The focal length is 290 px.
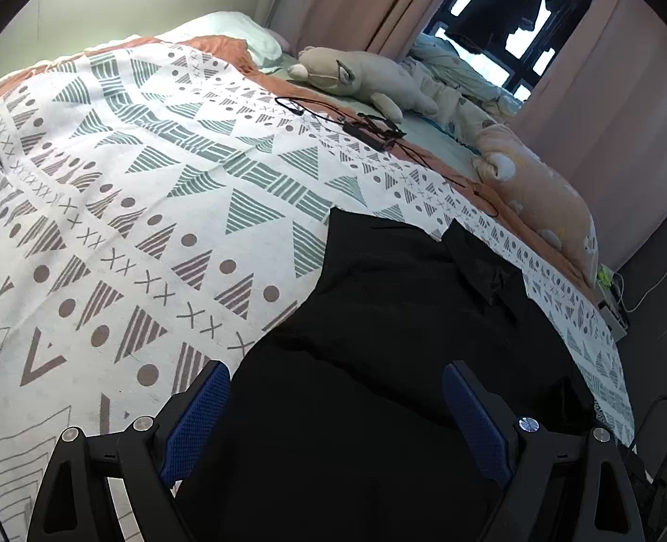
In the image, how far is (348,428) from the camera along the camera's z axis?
0.577ft

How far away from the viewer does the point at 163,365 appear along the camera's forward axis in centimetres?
16.0

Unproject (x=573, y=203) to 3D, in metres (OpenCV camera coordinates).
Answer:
(0.872, -0.256, 0.762)

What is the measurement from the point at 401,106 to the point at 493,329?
0.95 m

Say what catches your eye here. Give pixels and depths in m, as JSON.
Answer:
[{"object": "orange pillow", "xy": [541, 194], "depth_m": 0.747}, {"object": "beige plush toy", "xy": [361, 76], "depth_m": 0.797}]

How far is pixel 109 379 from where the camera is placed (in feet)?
0.43

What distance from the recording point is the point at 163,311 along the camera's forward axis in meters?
0.18

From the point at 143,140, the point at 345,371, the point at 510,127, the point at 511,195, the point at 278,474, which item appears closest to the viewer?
the point at 278,474

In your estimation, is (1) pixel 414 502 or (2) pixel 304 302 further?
(2) pixel 304 302

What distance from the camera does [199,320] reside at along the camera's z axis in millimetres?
197

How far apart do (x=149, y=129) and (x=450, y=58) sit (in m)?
1.49

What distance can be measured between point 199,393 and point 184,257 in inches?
6.72

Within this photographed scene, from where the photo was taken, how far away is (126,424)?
122mm

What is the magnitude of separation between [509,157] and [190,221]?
36.90 inches

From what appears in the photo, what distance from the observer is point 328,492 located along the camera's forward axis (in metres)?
0.14

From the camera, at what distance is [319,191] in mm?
385

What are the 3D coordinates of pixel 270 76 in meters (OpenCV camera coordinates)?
(-0.190, -0.593, 0.721)

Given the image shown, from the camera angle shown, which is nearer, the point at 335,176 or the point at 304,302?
the point at 304,302
